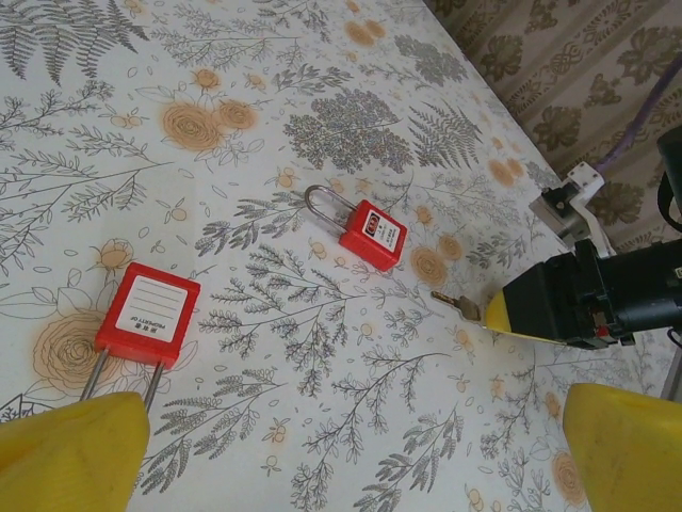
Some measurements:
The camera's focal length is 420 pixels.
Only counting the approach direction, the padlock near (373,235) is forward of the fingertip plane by 223 mm.
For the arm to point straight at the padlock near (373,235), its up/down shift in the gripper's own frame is 52 mm down.
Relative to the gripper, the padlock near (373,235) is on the right.
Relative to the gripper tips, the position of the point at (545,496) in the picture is lower.
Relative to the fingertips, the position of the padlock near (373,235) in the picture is higher.
